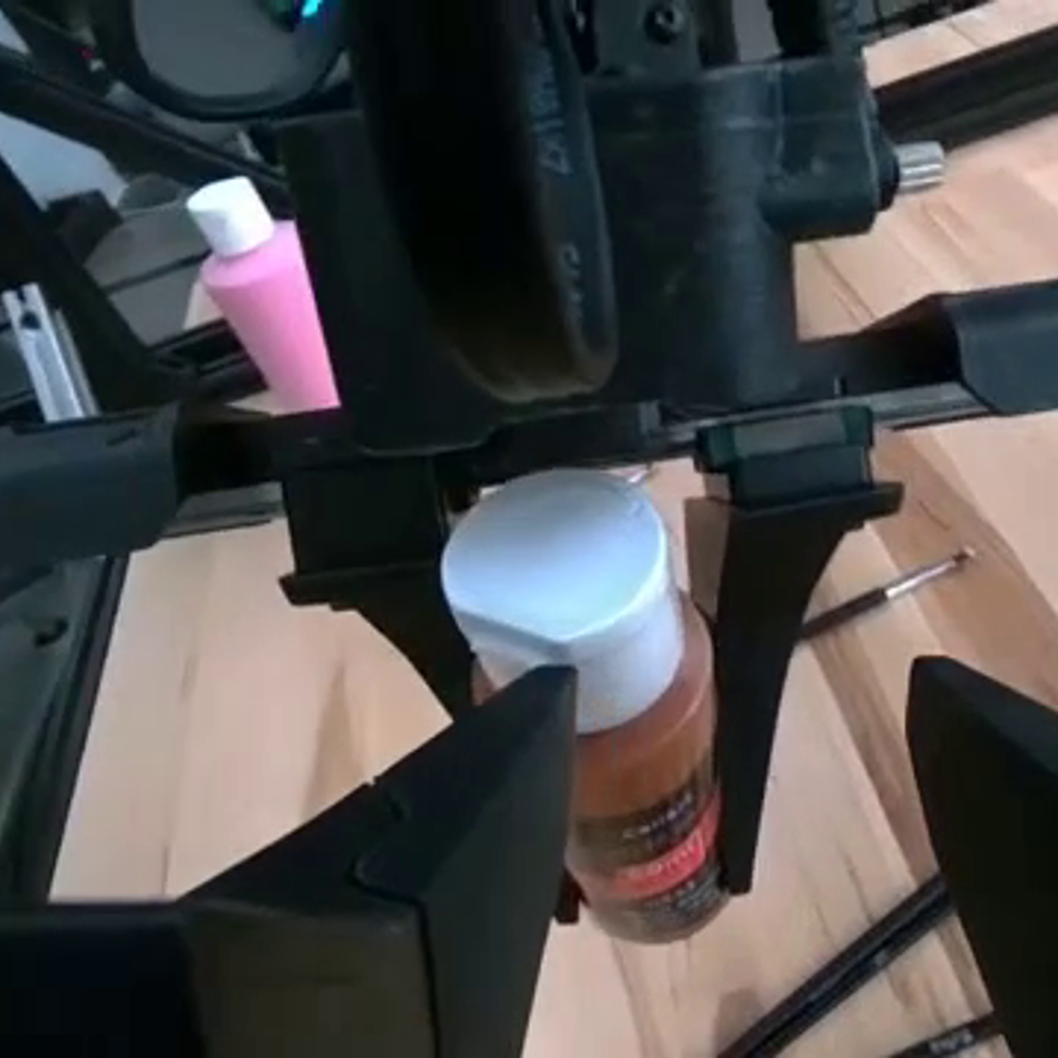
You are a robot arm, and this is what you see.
Edge to edge, the white cap at x=559, y=553 spans 2.5 centimeters.
In this image, the depth of the pink bottle is roughly 40.2 centimeters.
The actual distance between the pink bottle at x=257, y=283 and the white cap at x=559, y=553 is close to 35.0 centimeters.
